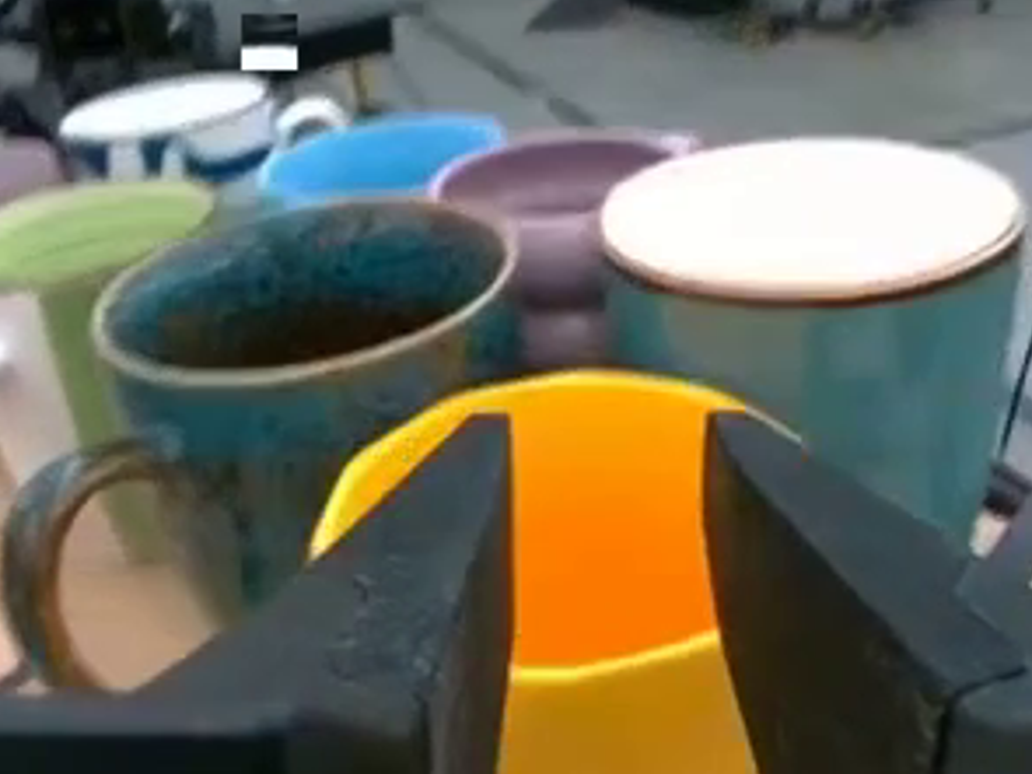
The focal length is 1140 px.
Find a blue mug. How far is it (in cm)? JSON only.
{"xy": [813, 253], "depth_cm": 23.5}
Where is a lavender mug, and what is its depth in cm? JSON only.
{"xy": [540, 180], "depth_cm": 36.0}
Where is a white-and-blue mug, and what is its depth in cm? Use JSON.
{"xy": [183, 127], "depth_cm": 44.5}
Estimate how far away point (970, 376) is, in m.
0.233
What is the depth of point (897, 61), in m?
4.159
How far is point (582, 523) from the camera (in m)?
0.244
